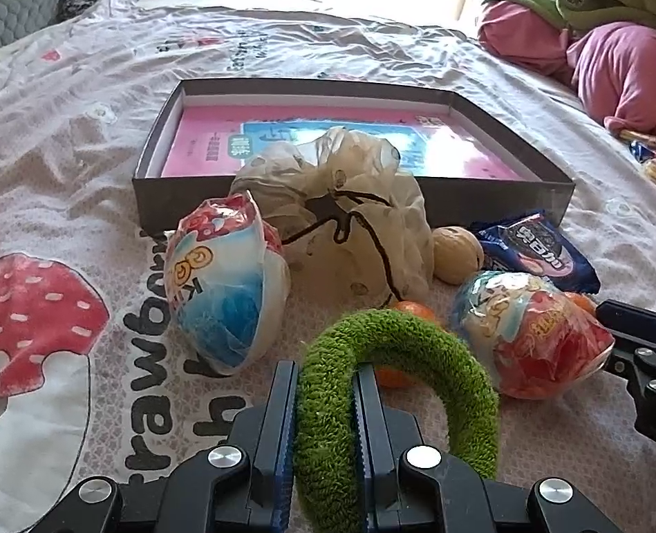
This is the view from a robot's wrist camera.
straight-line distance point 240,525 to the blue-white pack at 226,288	3.7 inches
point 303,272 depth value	7.4 inches
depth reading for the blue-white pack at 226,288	5.7 inches
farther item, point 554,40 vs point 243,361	point 554,40
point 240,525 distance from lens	2.4 inches
